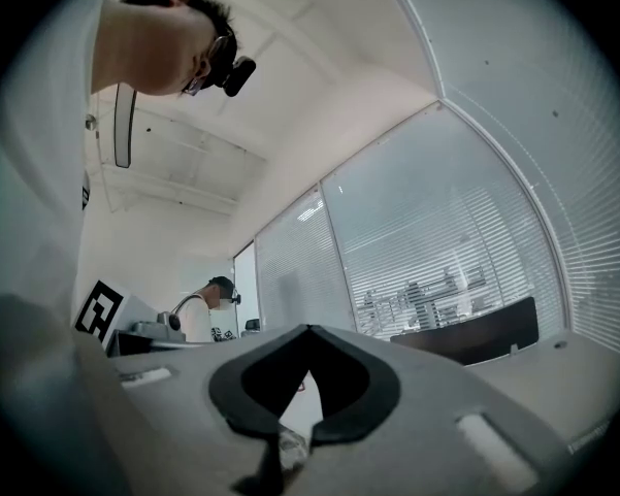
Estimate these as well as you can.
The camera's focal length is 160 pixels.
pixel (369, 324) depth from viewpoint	89 cm
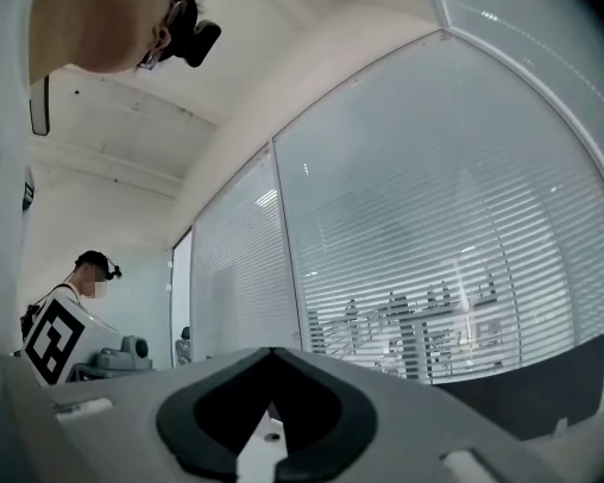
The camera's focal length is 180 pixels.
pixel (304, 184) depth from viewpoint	86 cm
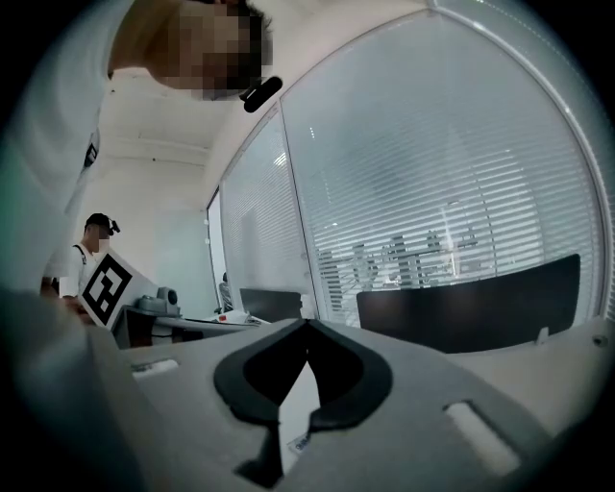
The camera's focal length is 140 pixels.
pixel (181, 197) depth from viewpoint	199 cm
